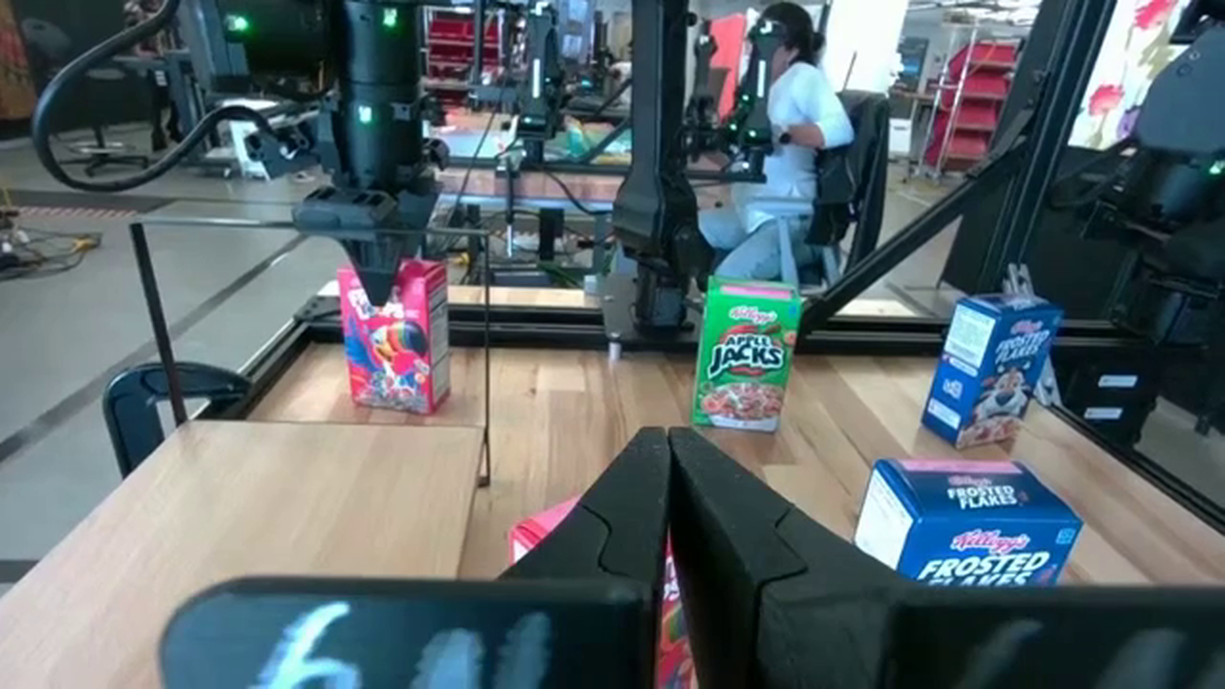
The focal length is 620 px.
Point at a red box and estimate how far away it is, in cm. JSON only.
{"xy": [397, 345], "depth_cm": 49.8}
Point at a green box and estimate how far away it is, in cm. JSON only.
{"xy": [751, 326], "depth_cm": 49.3}
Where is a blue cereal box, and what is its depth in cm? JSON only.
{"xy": [967, 525], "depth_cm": 25.0}
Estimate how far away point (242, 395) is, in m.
0.491
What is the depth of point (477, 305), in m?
0.702
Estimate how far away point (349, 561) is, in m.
0.309
